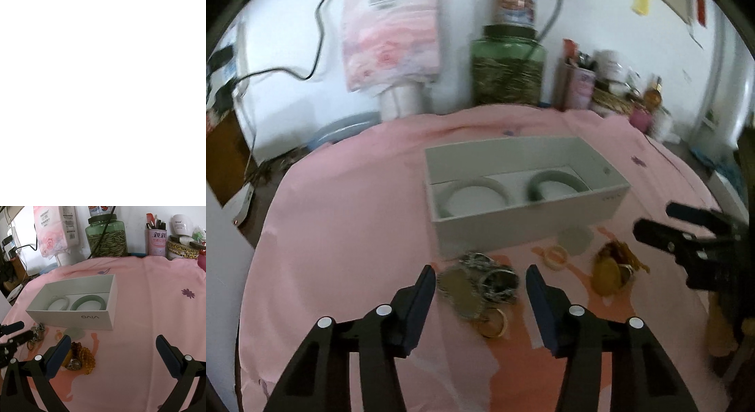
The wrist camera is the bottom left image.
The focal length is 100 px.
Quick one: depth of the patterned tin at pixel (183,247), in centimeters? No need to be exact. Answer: Around 17 cm.
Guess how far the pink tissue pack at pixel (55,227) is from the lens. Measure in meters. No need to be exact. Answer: Around 0.22 m.
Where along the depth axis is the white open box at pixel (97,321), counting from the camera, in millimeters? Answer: Around 148 mm.
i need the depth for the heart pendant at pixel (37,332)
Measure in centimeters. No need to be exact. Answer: Around 17 cm.
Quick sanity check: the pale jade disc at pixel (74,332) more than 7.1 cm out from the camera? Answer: Yes.
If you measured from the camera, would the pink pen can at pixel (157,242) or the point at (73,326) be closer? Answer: The point at (73,326).
